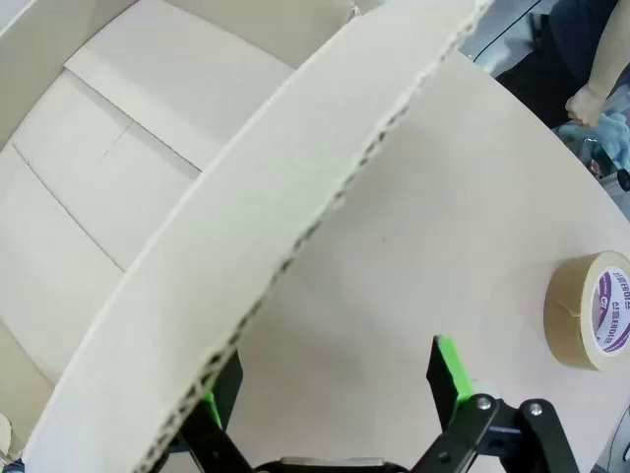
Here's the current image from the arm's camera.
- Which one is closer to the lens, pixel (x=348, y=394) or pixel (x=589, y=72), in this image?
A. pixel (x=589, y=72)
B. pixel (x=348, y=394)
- B
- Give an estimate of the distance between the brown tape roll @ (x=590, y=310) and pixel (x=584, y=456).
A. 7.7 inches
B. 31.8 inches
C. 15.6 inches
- A
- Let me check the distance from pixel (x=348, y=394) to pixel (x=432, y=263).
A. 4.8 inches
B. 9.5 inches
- A
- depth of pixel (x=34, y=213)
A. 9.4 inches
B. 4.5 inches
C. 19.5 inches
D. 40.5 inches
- A
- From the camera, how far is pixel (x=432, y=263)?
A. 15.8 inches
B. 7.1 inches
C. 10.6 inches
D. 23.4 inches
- C
